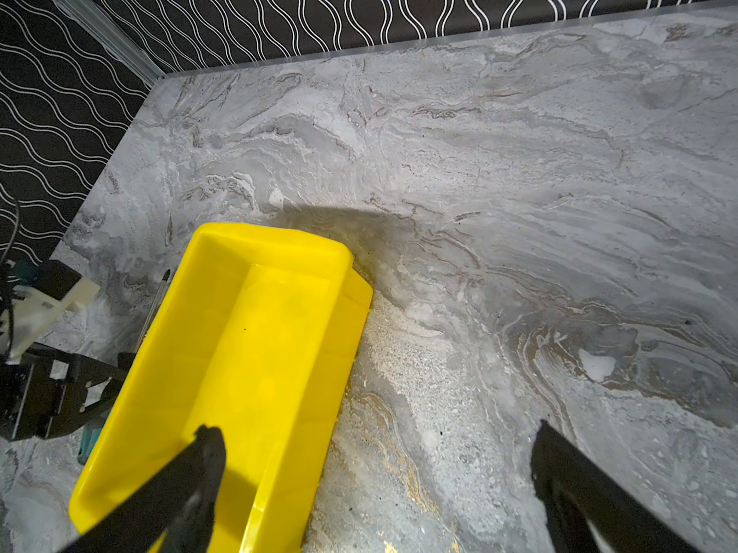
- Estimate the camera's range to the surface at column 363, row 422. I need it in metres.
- 0.259 metres
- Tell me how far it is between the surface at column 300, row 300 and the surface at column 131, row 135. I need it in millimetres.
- 566 millimetres
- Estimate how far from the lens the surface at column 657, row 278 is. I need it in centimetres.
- 20.7 centimetres
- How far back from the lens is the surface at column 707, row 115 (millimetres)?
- 225 millimetres
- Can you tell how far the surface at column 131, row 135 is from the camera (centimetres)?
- 61.8 centimetres
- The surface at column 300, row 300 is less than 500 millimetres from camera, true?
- yes
